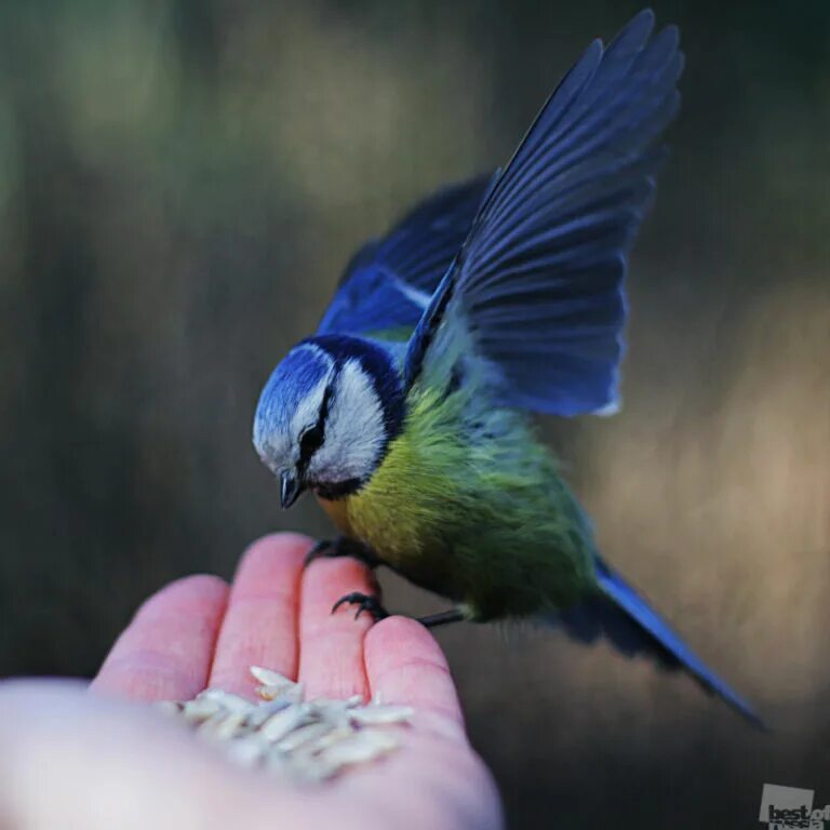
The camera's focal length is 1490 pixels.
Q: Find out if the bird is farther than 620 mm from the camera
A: no
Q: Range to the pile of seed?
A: 205 mm.
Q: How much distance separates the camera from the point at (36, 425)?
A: Depth: 337 mm.
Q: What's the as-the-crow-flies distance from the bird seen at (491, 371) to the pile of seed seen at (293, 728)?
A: 84 mm or so.
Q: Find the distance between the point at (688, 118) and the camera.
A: Maybe 327 mm.
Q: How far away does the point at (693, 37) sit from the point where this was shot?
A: Roughly 319 mm.
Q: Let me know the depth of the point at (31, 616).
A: 335 mm.
